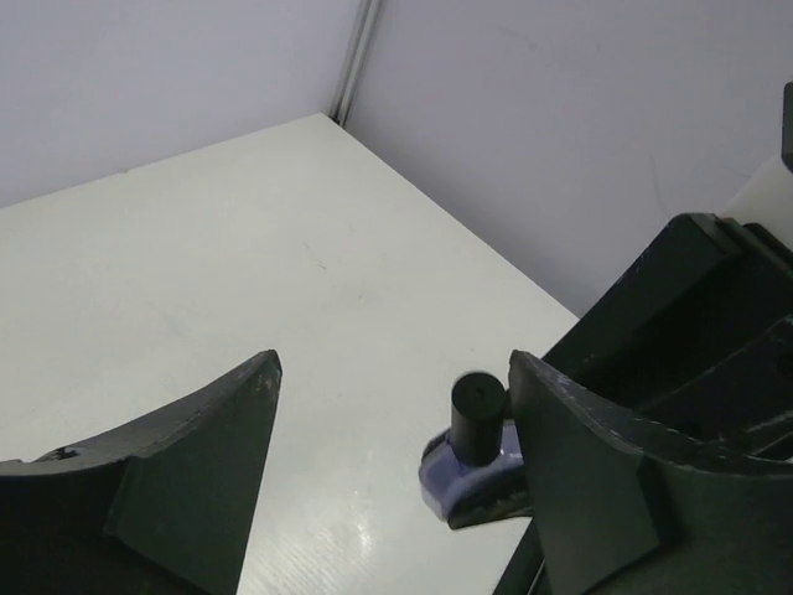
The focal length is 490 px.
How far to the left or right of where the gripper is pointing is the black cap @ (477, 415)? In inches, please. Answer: Just about 0.9 inches right.
